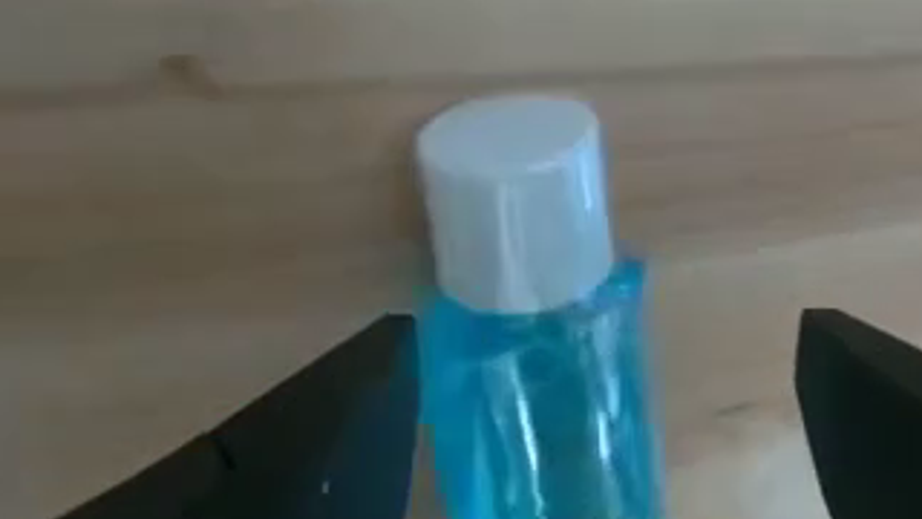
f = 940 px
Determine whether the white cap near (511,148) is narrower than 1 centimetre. no
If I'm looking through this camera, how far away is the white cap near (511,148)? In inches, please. 4.5
